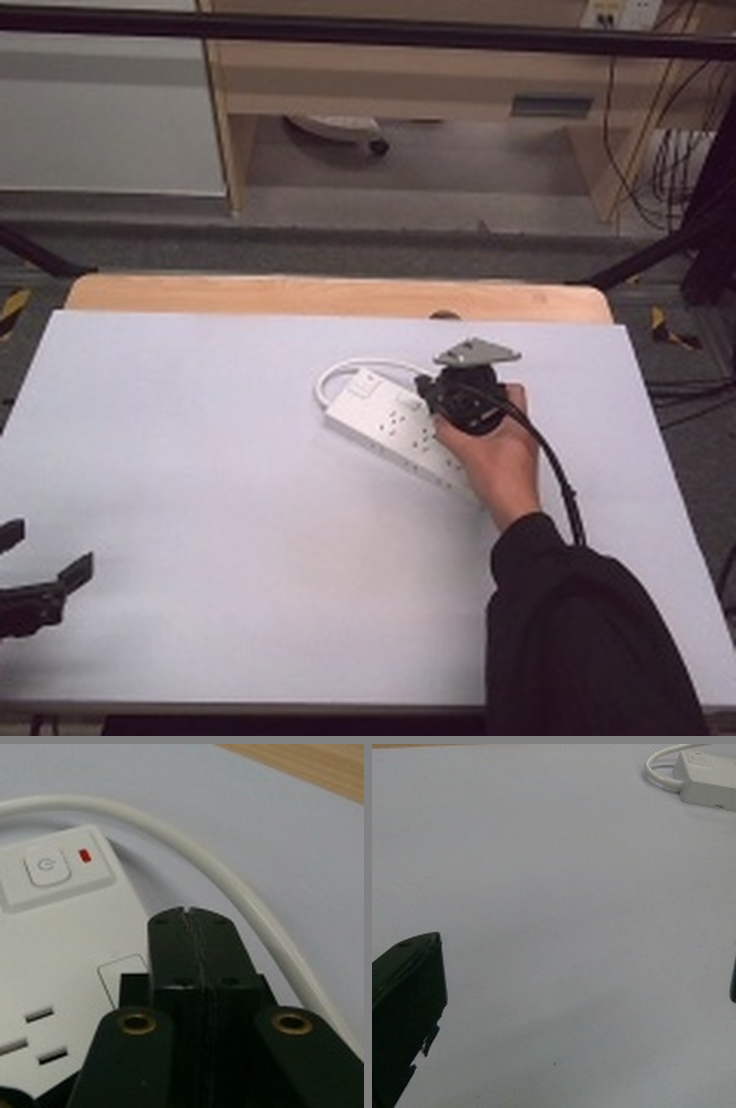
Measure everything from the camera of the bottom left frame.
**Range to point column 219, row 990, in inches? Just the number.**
3.0

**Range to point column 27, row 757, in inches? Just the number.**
9.4

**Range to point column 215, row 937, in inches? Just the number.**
3.7

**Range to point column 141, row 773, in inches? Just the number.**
9.4

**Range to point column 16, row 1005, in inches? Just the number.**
5.0

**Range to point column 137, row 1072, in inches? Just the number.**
2.4

